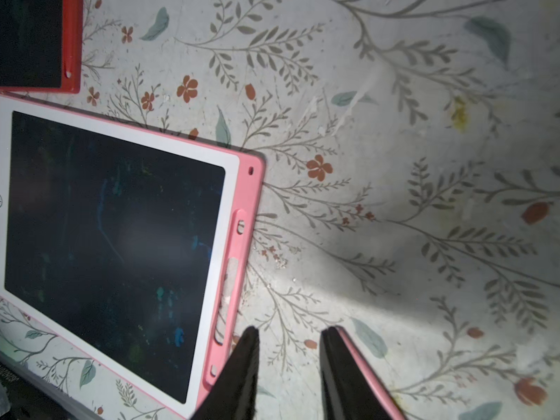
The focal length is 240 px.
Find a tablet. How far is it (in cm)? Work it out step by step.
Position in the image: (120, 209)
Edges: (81, 350), (136, 128)
Size in the image = sqrt((136 - 81)**2 + (350 - 128)**2) = 229 px
Physical size ~ 18.6 cm
Distance from the camera = focal length * physical size / size in the image = 240 * 18.6 / 229 = 19.5 cm
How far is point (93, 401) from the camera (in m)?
0.211
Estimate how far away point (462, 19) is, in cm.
10.9
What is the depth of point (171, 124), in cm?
16.5
